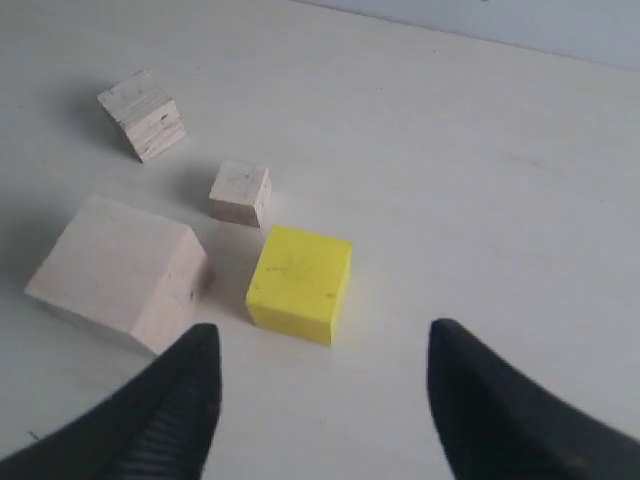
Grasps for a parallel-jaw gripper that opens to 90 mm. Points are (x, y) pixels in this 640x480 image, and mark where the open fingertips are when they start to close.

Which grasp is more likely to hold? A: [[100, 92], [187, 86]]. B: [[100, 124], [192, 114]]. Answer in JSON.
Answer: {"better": "B", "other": "slips"}

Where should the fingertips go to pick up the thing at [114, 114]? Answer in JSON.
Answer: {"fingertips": [[110, 141], [179, 100]]}

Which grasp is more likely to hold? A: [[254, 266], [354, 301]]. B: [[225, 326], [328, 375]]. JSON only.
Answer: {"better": "A", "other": "slips"}

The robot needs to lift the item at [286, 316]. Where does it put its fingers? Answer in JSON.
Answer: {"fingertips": [[250, 274], [357, 300]]}

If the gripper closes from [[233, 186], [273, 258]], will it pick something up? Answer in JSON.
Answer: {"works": false, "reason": "finger_hits_object"}

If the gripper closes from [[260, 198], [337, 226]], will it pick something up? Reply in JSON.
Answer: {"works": false, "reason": "finger_hits_object"}

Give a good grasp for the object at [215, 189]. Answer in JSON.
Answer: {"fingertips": [[239, 236], [271, 172]]}

